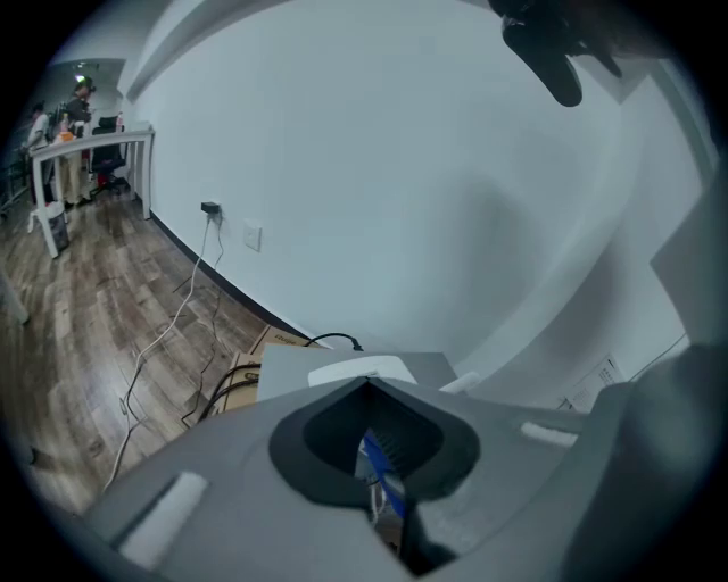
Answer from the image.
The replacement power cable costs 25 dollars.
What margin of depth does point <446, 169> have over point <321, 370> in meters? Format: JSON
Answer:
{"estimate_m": 0.046}
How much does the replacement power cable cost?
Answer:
The replacement power cable costs 25 dollars.
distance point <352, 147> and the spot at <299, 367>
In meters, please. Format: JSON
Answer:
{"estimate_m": 0.468}
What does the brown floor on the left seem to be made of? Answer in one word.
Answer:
Wood
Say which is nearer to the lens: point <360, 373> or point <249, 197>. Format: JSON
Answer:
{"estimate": "point <360, 373>"}
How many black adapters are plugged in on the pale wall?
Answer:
There is one black adapter plugged in on the wall.
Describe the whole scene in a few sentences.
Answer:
A fisheye view shows a room with a large pale wall and a brown plank floor. A grey object with a dark opening fills the bottom of the view, with something blue visible inside the opening. In the background on the left there is a white table with people near it, and cables run across the floor.
